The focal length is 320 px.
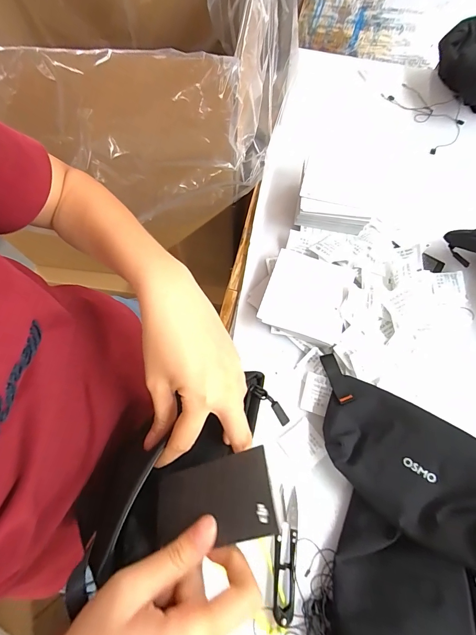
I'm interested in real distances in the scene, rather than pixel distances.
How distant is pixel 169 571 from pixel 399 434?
0.772 feet

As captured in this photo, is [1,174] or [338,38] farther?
[338,38]

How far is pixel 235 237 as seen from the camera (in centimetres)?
60.3

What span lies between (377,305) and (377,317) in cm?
1.5

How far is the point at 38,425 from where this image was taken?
0.249 meters

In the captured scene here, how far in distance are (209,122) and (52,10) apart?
2.260ft

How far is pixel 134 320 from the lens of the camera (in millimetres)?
390

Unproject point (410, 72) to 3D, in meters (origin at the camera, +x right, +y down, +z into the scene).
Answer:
(0.354, -0.508, 0.620)

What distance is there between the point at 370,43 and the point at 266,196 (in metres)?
0.531

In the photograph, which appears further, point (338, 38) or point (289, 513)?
point (338, 38)

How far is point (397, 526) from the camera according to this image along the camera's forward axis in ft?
1.028

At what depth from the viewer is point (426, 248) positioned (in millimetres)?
461

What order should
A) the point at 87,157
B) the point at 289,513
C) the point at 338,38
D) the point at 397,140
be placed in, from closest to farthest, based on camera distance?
the point at 289,513
the point at 87,157
the point at 397,140
the point at 338,38

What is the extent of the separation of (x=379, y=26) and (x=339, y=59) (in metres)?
0.188

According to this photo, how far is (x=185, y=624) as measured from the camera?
180mm

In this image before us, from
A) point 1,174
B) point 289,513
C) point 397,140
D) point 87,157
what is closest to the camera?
point 1,174

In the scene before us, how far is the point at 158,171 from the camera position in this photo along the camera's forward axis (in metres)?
0.423

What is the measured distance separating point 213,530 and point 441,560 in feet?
0.720

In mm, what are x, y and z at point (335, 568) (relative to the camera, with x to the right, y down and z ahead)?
(87, 225, 326)

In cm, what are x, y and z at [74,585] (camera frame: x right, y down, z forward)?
(-10.3, 16.3, 21.2)

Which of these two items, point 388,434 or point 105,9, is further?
point 105,9

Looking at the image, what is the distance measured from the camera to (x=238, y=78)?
32.6 cm

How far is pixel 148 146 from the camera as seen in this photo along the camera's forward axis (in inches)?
15.57
